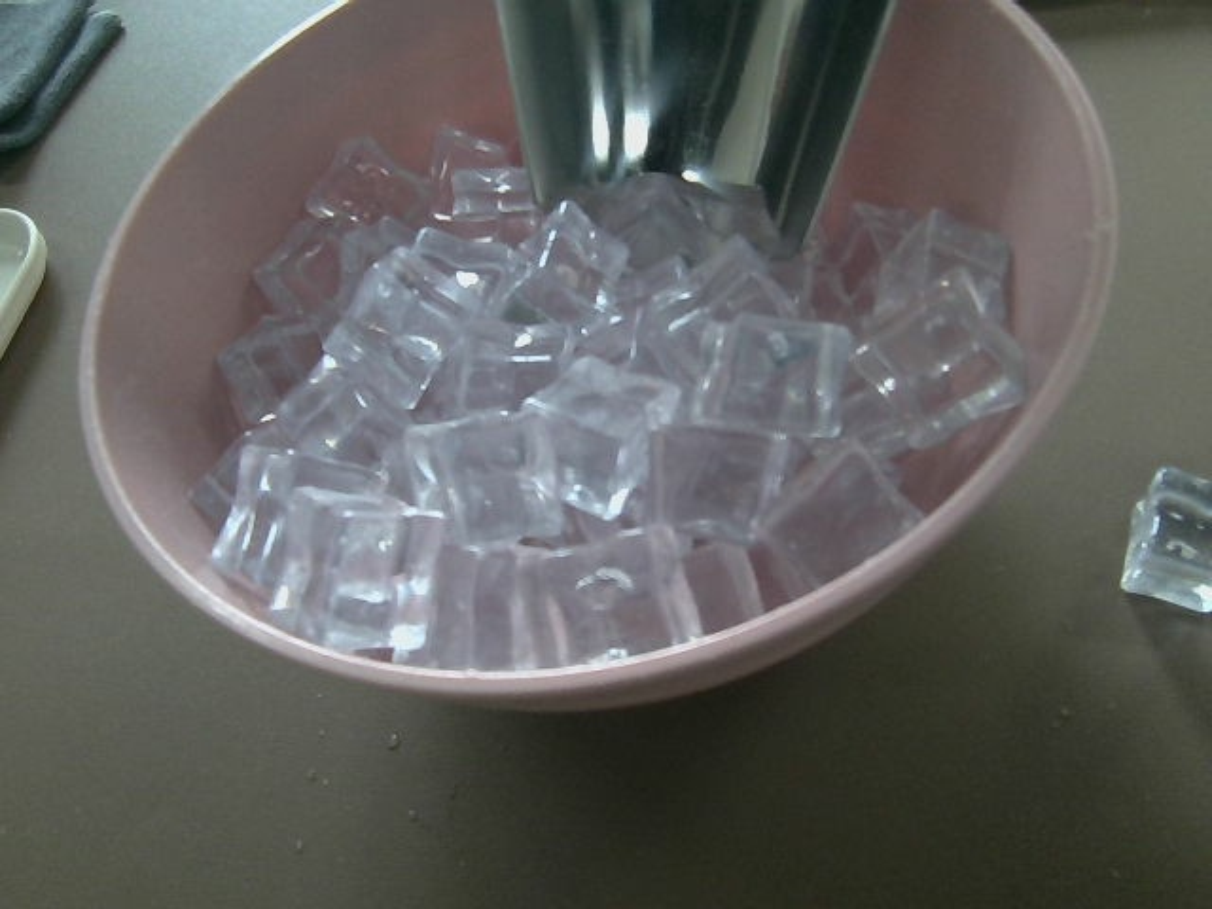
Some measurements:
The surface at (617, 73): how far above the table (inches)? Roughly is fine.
About 3 inches.
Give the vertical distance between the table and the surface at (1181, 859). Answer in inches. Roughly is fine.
About 0 inches.
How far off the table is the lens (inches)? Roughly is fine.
About 9 inches.
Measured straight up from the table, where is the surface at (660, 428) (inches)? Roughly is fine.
About 3 inches.
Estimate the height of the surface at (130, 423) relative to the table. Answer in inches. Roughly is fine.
About 3 inches.
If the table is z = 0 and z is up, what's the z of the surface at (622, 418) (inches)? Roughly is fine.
About 3 inches.
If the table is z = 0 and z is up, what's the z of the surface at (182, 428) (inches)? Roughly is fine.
About 3 inches.
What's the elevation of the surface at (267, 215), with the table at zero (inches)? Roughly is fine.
About 3 inches.
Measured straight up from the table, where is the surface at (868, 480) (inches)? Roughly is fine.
About 3 inches.
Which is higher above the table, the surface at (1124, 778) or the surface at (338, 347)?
The surface at (338, 347).
